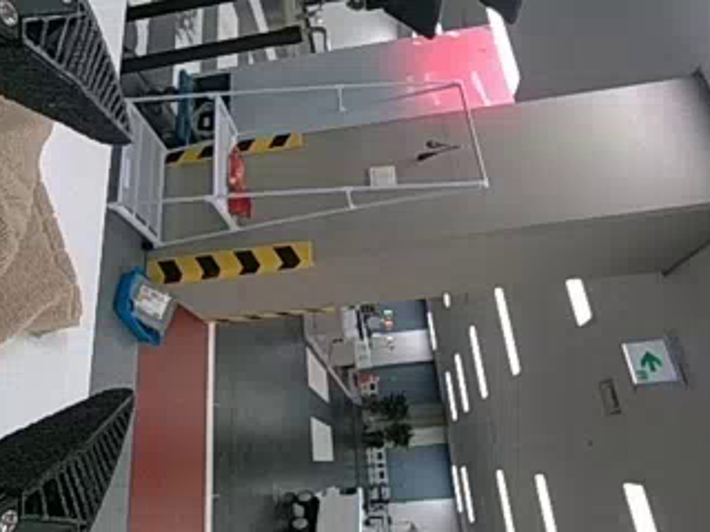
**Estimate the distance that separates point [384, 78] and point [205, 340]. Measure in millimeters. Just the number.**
1824

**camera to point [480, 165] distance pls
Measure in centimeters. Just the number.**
201.4

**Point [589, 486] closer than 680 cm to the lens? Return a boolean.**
true

